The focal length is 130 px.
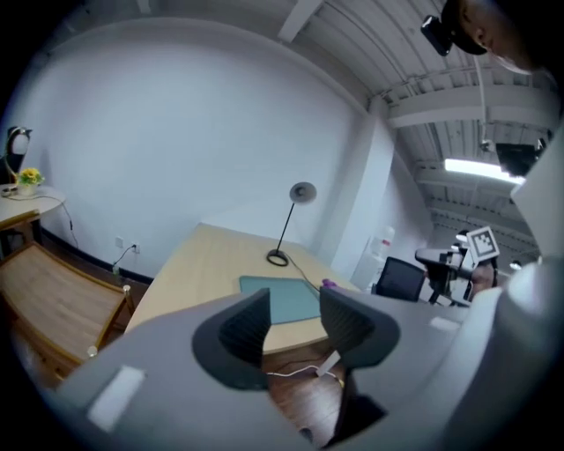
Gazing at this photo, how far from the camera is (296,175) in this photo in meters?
1.113

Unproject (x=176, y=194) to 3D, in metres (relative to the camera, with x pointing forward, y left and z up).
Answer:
(0.797, 0.764, 0.215)

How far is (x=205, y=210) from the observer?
0.912 m

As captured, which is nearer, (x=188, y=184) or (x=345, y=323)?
(x=345, y=323)

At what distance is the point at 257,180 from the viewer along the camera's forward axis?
1010 millimetres

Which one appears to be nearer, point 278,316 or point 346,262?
point 278,316

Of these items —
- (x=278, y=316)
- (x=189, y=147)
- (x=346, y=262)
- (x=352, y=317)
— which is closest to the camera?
(x=352, y=317)

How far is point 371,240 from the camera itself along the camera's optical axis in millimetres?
1615

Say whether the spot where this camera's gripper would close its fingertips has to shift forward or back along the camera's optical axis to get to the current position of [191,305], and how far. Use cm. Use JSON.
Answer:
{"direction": "forward", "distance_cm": 16.7}

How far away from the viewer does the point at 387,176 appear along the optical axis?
126.0 centimetres

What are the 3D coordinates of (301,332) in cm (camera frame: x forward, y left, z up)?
(32.1, -5.5, -31.7)

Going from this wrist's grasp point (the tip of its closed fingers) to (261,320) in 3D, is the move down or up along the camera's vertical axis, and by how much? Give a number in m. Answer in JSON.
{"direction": "down", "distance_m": 0.023}

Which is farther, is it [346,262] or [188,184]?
[346,262]

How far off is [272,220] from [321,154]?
76.9 cm

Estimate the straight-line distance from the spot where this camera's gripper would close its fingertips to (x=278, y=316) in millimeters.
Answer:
344

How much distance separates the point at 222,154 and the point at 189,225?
0.582 meters

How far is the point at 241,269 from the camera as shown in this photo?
0.560 meters

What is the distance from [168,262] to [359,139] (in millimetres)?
1863

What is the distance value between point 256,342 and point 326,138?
56.94 inches

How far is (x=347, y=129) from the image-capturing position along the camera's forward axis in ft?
3.834

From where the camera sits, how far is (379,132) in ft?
3.585

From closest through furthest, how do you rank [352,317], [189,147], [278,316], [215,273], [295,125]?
[352,317] < [278,316] < [215,273] < [189,147] < [295,125]

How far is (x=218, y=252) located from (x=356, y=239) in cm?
124.2

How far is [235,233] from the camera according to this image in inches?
38.84

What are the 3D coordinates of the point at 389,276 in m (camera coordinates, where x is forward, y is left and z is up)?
(1.024, -1.030, -0.503)

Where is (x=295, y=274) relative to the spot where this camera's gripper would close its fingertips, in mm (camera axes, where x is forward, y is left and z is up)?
(571, -61, -217)

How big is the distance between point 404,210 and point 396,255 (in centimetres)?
96.5
